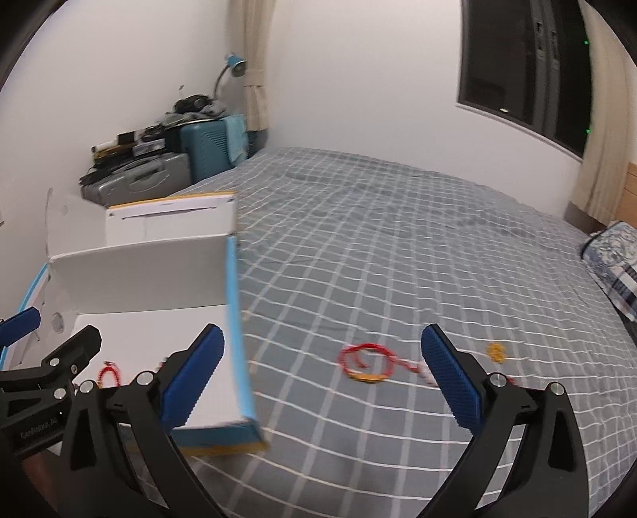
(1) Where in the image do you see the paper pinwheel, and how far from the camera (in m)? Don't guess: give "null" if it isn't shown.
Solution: null
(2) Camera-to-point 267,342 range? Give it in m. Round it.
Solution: Point 267,342 sits about 0.30 meters away.
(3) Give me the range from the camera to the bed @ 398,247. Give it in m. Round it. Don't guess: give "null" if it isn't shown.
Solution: Its depth is about 0.58 meters.
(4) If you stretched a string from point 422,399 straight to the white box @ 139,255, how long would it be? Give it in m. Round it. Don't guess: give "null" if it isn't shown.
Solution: I'd say 0.41 meters.
